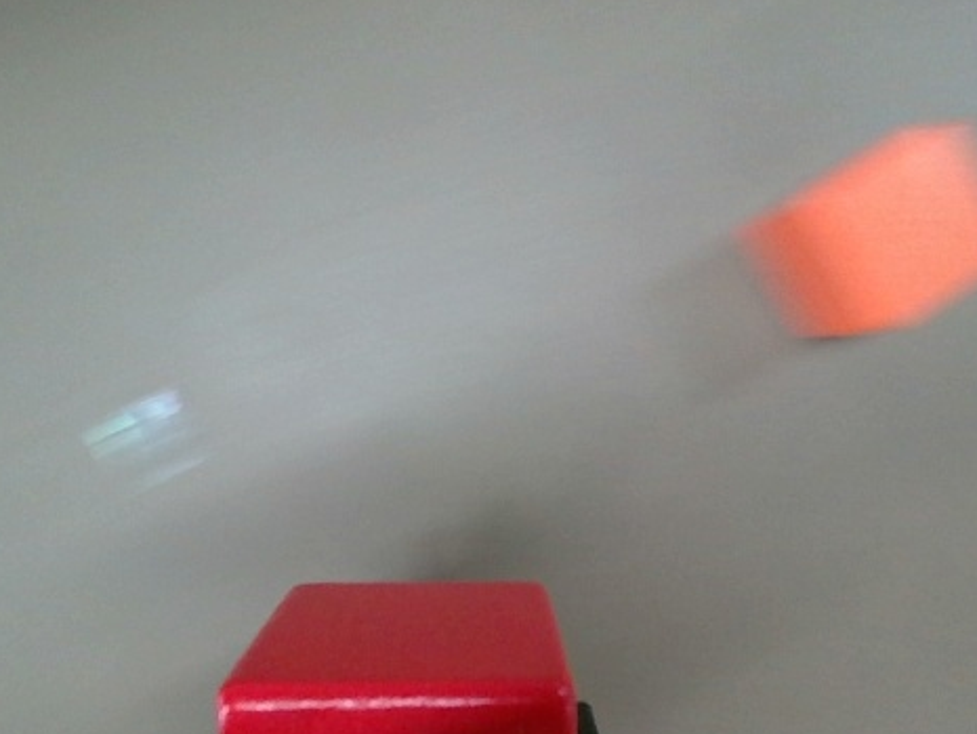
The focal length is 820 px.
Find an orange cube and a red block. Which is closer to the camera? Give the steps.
Orange cube: at (915, 221), depth ≈ 25.8 cm
Red block: at (398, 720), depth ≈ 11.5 cm
Comparison: 11.5 < 25.8
Closer to the camera: red block
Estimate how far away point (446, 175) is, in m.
0.29
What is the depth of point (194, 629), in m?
0.29
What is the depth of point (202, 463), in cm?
28.9
